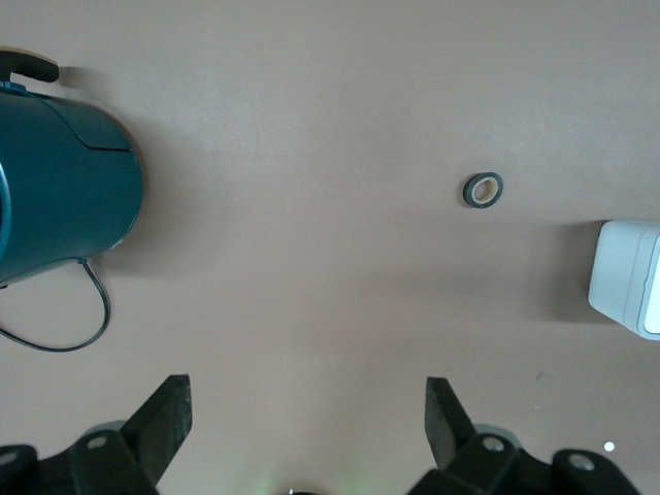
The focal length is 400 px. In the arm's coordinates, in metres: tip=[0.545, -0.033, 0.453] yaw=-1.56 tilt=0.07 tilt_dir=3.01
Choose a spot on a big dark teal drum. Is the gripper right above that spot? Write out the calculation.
Big dark teal drum: at (69, 167)
Spot straight below the gripper: (329, 245)
Error right in the image ≈ -0.283 m
Error up in the image ≈ 0.117 m
Image right, in the arm's axes = (cos(yaw), sin(yaw)) = (cos(-1.56), sin(-1.56)) = (0.011, -1.000)
Image up, in the arm's axes = (-sin(yaw), cos(yaw)) = (1.000, 0.011)
Move = error right · image right + error up · image up = -0.283 · (0.011, -1.000) + 0.117 · (1.000, 0.011) = (0.114, 0.284) m
Target = tip + move = (0.545, -0.033) + (0.114, 0.284) = (0.659, 0.251) m
Distance to move = √(0.114² + 0.284²) = 0.306 m
Lined up (within 0.02 m)? 0.306 ≥ 0.02, so no
